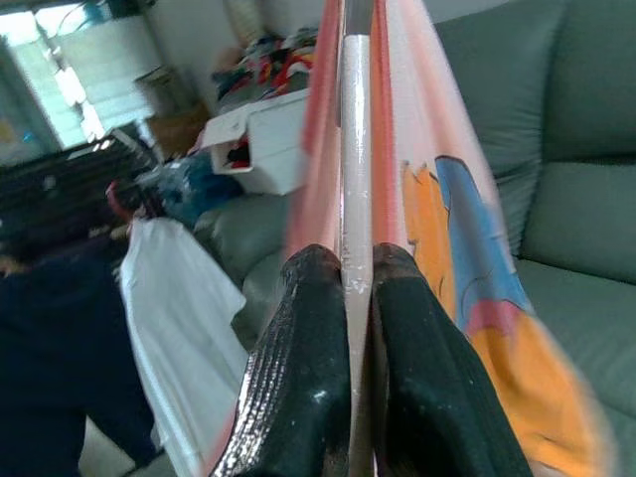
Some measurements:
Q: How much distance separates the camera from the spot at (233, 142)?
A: 1286 millimeters
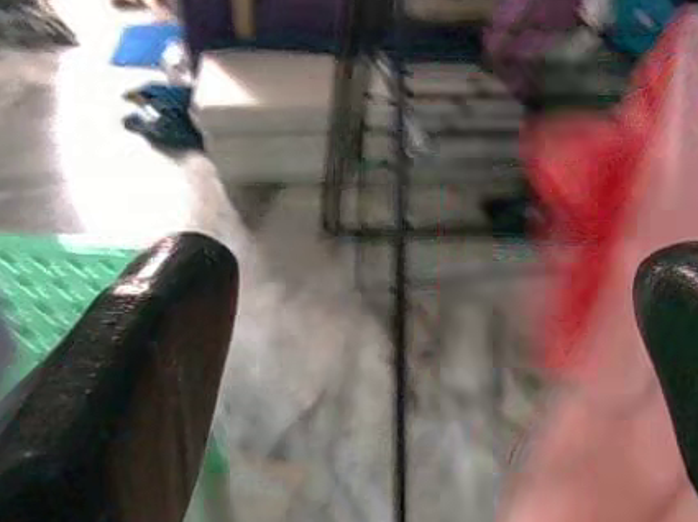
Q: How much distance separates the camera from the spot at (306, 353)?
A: 1143 millimeters
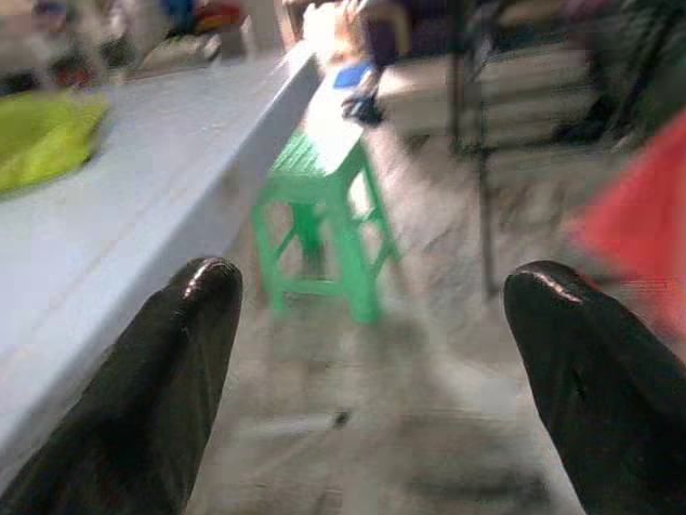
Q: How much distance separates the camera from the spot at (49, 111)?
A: 406 millimeters
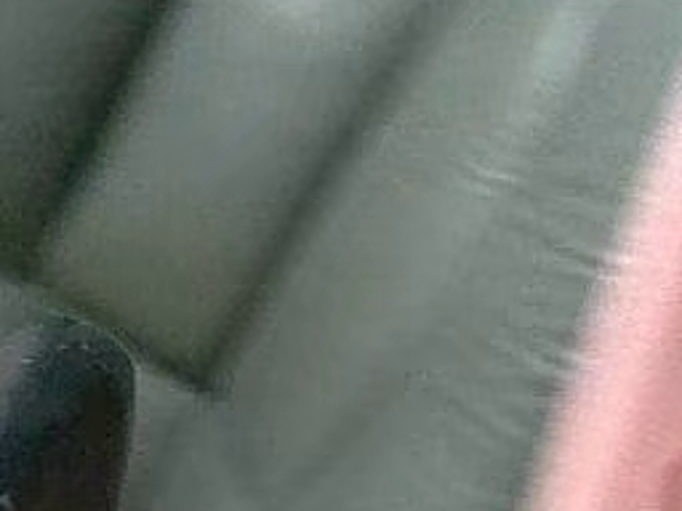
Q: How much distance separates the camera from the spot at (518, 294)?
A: 729 millimeters
